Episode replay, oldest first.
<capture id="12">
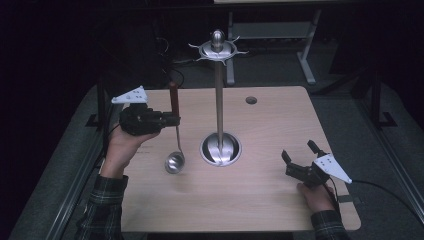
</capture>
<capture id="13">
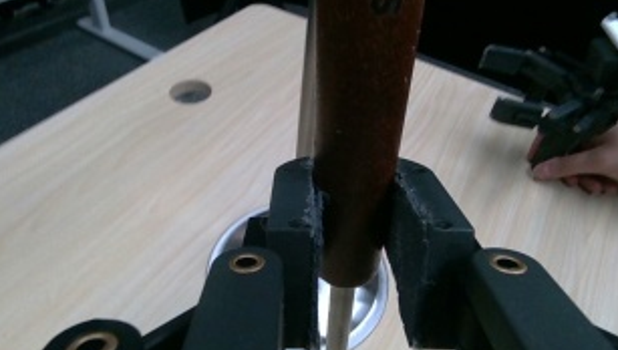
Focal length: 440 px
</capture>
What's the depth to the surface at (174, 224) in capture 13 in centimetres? 38.9 centimetres
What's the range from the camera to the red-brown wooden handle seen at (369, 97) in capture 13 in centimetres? 7.9 centimetres
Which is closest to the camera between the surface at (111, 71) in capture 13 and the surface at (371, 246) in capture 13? the surface at (371, 246) in capture 13
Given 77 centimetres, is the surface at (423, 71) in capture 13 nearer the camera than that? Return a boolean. true
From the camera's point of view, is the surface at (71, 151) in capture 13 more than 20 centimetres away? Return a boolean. true
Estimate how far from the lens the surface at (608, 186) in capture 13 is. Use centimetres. 45.3 centimetres
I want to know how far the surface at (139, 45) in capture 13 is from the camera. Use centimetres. 184.2 centimetres
